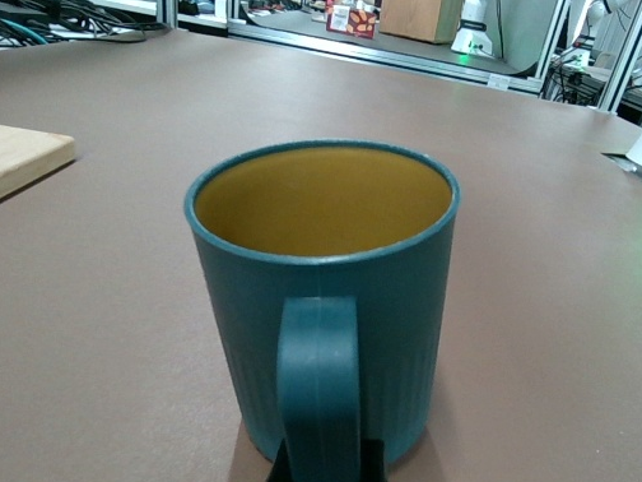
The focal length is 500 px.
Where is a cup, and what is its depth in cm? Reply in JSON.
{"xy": [324, 236], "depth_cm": 18.4}
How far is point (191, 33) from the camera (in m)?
1.216
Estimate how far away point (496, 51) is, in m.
2.413
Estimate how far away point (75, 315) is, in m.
0.231
